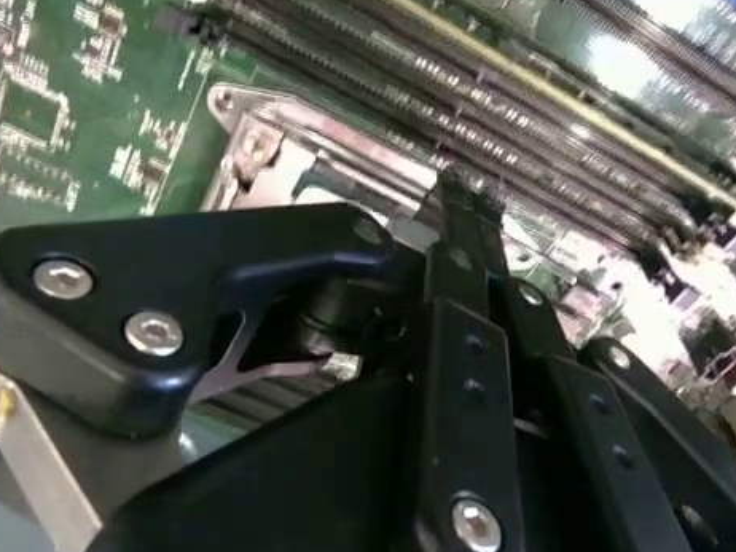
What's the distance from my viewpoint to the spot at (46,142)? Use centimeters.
17.8 cm
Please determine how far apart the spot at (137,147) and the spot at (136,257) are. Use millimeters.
104 mm
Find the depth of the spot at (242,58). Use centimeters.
16.0 cm
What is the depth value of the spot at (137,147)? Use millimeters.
177 mm
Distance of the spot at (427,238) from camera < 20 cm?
Yes
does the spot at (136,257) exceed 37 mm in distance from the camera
Yes
